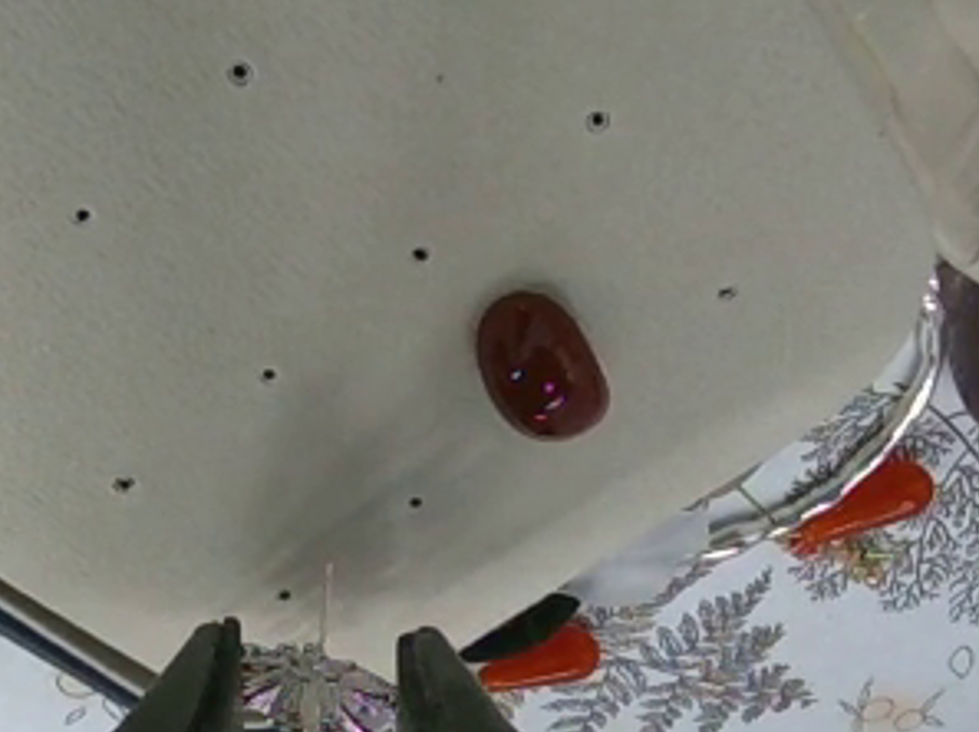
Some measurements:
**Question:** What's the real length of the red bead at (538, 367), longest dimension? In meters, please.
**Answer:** About 0.016 m.

